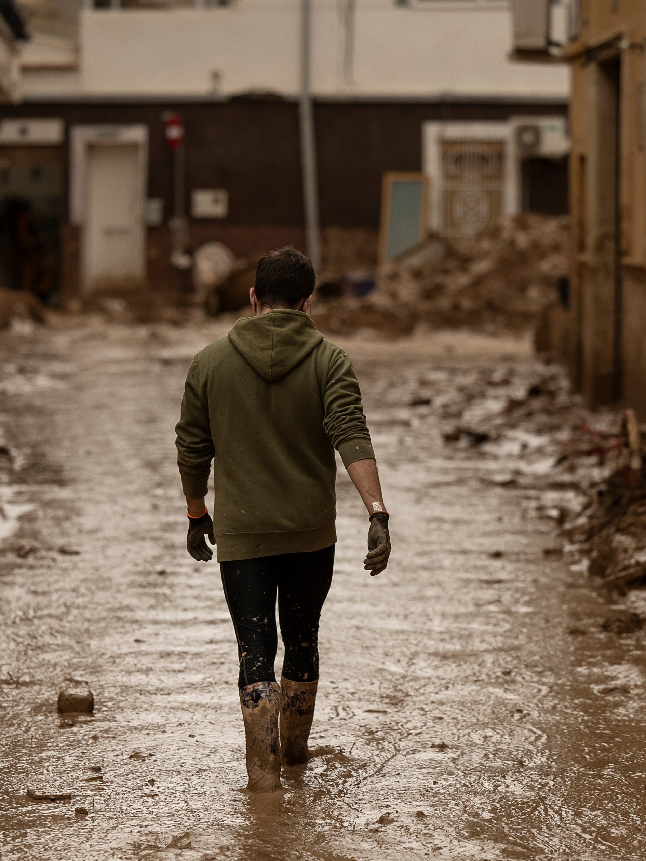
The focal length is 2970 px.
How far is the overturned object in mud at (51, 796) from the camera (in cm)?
900.3
